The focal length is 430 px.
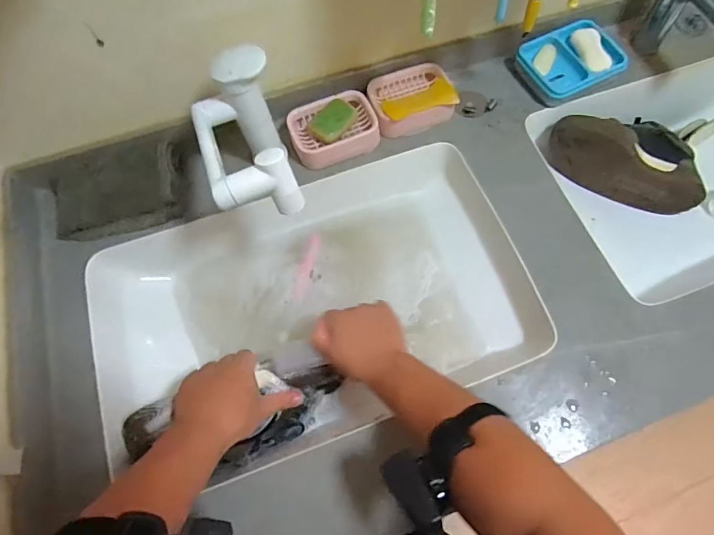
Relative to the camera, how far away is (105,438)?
524 millimetres

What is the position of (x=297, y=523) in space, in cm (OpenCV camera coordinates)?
(-6.2, 27.5, 46.9)

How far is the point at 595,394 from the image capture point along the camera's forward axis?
0.49 m

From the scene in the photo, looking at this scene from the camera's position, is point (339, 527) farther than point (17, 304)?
No

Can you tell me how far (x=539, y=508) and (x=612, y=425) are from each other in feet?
0.90

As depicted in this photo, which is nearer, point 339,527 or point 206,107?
point 339,527

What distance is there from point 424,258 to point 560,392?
27.1 centimetres

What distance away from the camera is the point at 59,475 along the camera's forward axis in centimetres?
49.0

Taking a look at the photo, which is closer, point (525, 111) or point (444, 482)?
point (444, 482)

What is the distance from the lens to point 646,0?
674mm

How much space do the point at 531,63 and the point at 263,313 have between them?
582 millimetres

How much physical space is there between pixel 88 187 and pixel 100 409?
0.29 metres

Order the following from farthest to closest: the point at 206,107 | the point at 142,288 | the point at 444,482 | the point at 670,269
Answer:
the point at 670,269, the point at 142,288, the point at 206,107, the point at 444,482

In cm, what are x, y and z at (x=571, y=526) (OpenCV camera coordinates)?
(13.6, 16.4, 25.8)

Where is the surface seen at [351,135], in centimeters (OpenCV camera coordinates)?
(-0.6, -19.4, 63.1)

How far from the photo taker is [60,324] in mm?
583

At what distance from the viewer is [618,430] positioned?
0.48 meters

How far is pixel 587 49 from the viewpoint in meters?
0.65

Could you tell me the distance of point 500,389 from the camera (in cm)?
50.0

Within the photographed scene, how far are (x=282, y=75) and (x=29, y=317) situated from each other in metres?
0.44

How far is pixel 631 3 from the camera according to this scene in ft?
2.28

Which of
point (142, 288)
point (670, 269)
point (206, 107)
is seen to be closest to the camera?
point (206, 107)

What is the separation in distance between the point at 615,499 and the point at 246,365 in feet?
4.45
